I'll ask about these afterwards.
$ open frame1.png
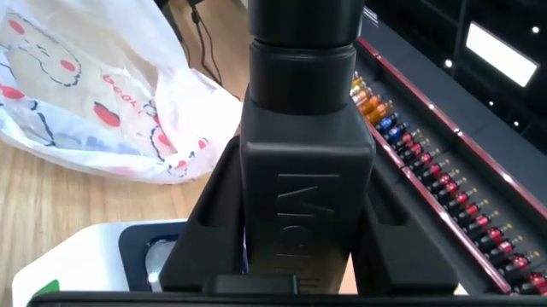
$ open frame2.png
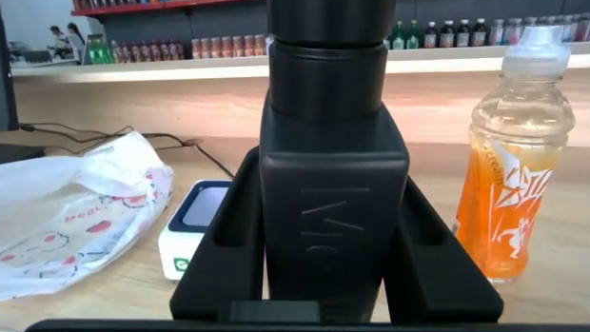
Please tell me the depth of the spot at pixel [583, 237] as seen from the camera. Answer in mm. The distance between the lens and the spot at pixel [583, 237] is 338 millimeters.
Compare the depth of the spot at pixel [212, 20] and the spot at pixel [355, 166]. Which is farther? In terms of distance to the camera, between the spot at pixel [212, 20] and the spot at pixel [355, 166] the larger belongs to the spot at pixel [212, 20].
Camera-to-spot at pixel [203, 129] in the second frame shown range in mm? The camera sees the spot at pixel [203, 129] in the second frame shown at a depth of 741 millimeters.
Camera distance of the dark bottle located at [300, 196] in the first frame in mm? The dark bottle located at [300, 196] in the first frame is at a depth of 78 millimeters.
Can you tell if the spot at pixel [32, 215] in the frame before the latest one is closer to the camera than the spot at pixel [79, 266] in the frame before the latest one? no
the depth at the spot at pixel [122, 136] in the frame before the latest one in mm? In camera coordinates, the spot at pixel [122, 136] in the frame before the latest one has a depth of 267 millimeters.
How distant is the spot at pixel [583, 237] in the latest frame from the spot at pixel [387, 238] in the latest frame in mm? Taking depth into account, the spot at pixel [387, 238] in the latest frame and the spot at pixel [583, 237] in the latest frame are 394 millimeters apart.
